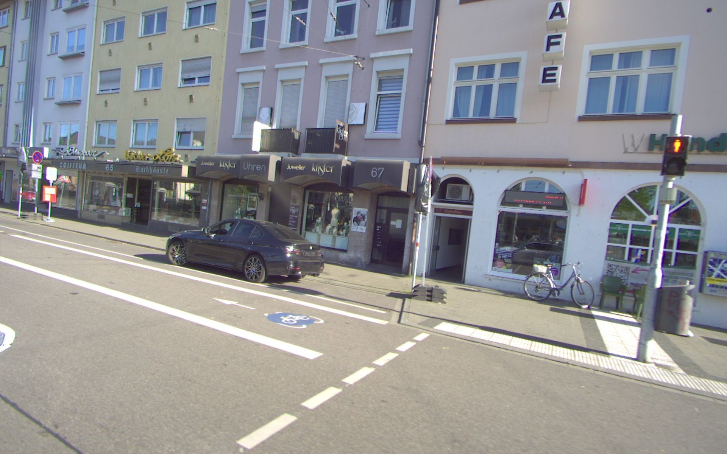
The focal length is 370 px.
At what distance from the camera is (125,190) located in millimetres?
20465

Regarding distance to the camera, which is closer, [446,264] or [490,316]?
[490,316]

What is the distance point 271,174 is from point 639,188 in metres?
11.6

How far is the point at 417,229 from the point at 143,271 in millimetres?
8145

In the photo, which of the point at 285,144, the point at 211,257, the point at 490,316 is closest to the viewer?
the point at 490,316

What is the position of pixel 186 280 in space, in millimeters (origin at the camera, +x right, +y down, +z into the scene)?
(-4023, 934, 8391)

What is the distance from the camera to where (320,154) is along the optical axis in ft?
46.1

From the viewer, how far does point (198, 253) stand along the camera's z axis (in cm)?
973

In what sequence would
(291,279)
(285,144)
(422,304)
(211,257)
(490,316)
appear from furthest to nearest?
(285,144) > (291,279) > (211,257) > (422,304) > (490,316)

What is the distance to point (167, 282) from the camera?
7.79m

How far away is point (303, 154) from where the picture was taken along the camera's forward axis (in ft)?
47.4

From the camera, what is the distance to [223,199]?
682 inches

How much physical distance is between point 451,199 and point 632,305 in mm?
5931

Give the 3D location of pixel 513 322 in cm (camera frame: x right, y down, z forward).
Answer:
(300, 166, 756)

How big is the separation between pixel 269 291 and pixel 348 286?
2685mm

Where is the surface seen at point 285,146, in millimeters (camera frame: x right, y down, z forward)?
(-3160, -3472, 14800)

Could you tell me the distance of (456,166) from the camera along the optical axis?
12.3 metres

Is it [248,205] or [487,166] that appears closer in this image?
[487,166]

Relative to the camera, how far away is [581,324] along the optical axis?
7826mm

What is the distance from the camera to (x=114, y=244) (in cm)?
1393

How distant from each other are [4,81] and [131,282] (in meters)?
31.3

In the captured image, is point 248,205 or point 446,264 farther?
point 248,205

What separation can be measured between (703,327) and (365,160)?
393 inches
